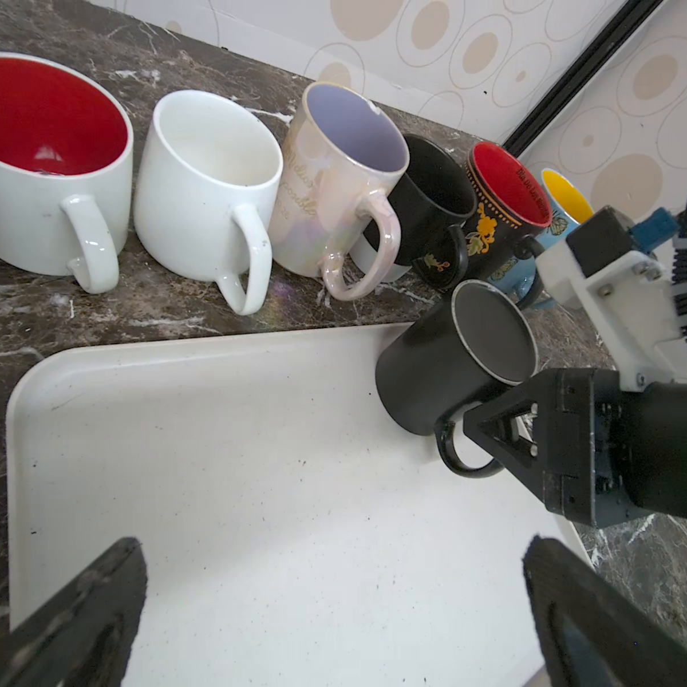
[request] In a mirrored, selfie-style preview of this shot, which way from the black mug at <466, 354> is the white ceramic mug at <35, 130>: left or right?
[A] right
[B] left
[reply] A
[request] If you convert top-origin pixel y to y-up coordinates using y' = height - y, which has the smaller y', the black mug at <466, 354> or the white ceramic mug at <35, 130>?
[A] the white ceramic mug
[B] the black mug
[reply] B
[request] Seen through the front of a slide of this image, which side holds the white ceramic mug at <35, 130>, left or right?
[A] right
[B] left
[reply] B
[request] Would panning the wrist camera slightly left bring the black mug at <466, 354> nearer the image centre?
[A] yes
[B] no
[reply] B
